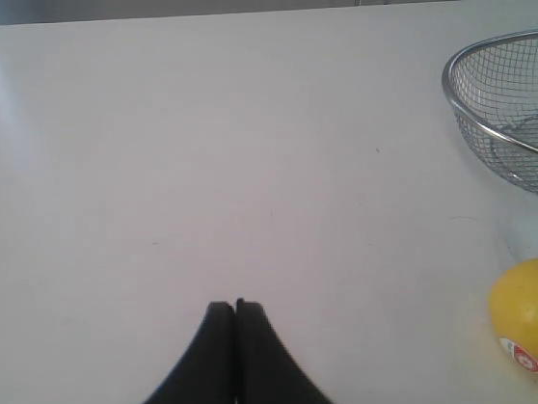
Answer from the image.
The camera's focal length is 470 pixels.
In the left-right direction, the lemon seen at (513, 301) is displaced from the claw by 5.5 in to the right.
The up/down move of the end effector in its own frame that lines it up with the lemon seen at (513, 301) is 2.1 in down.
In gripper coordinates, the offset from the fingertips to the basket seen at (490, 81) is 8.8 in to the right, 1.2 in up and 12.8 in forward.
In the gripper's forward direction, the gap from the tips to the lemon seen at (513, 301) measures 4.1 in.
